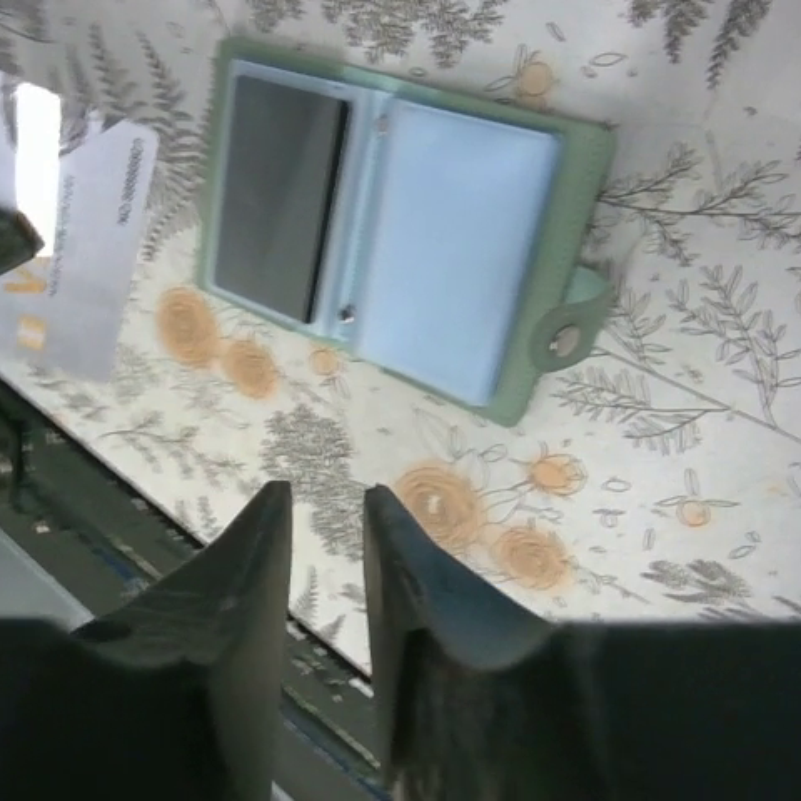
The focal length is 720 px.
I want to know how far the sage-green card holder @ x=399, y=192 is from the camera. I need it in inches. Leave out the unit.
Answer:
9.7
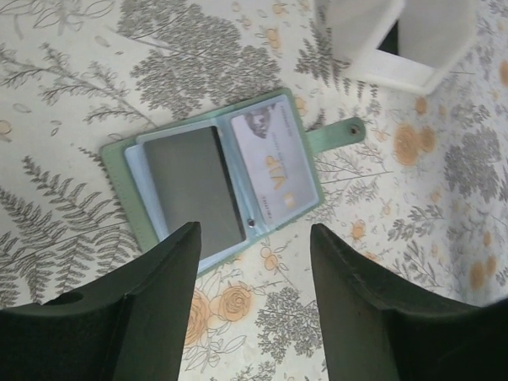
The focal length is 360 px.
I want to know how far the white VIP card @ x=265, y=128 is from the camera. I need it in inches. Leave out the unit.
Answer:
10.9
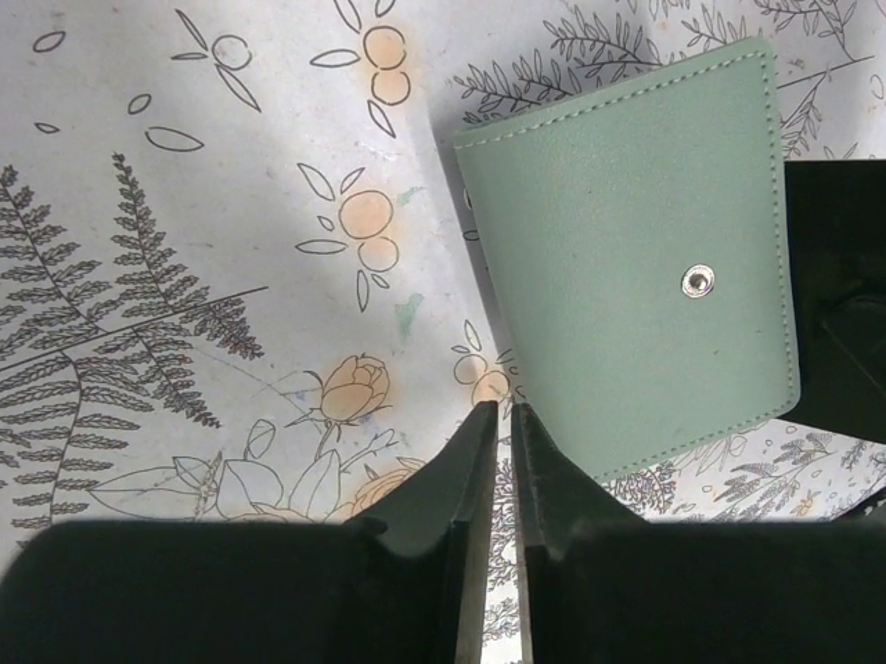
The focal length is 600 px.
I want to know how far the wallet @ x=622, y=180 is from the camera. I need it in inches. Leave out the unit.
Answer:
5.4
